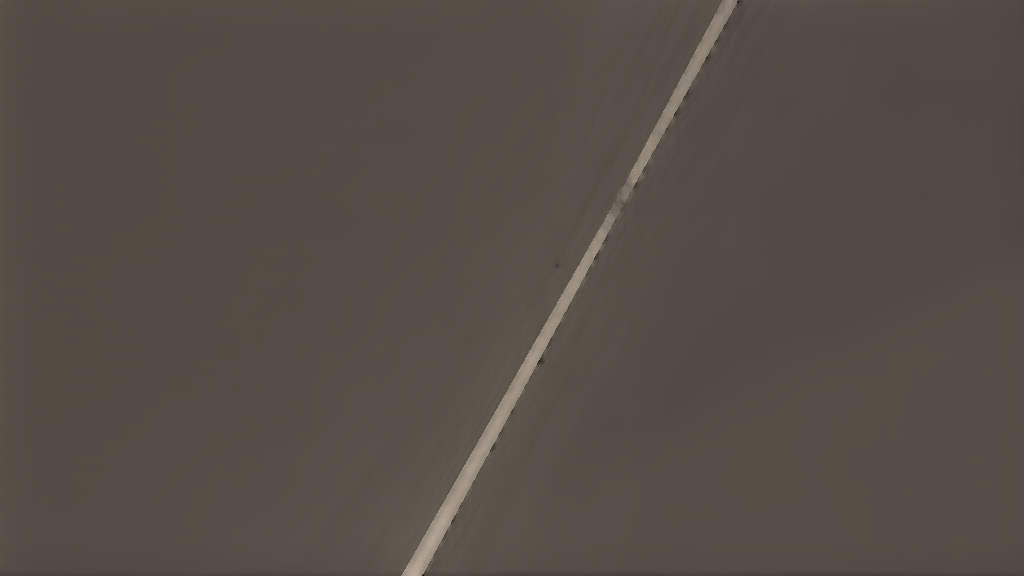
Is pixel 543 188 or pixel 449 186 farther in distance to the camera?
pixel 543 188

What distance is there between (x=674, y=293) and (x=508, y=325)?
0.373 metres

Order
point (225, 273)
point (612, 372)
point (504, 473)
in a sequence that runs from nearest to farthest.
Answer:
point (225, 273) → point (612, 372) → point (504, 473)

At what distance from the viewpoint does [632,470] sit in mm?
75

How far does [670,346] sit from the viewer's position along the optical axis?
0.093m

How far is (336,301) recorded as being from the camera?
93mm

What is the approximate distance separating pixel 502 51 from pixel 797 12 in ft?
0.521

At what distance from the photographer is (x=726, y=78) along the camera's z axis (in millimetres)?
324

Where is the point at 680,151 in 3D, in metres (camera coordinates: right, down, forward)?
(0.178, -0.144, 0.382)

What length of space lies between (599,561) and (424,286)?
0.105 metres

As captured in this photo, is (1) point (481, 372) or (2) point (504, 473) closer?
(2) point (504, 473)

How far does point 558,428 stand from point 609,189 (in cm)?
106.5

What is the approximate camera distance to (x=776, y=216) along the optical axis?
7.3 cm

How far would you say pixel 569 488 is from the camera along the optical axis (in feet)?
0.368

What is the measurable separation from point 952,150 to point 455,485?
81.71 inches

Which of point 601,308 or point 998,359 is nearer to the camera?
point 998,359

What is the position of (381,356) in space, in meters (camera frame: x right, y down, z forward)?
(-0.050, 0.026, 0.139)

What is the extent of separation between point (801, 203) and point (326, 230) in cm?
9.3

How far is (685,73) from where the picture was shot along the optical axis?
94.79 inches

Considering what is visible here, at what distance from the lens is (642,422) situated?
0.274 feet

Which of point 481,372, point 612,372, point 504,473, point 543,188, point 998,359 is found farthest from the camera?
point 481,372

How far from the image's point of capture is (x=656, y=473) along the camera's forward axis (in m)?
0.064

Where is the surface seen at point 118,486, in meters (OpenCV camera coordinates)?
(-0.068, 0.034, 0.062)
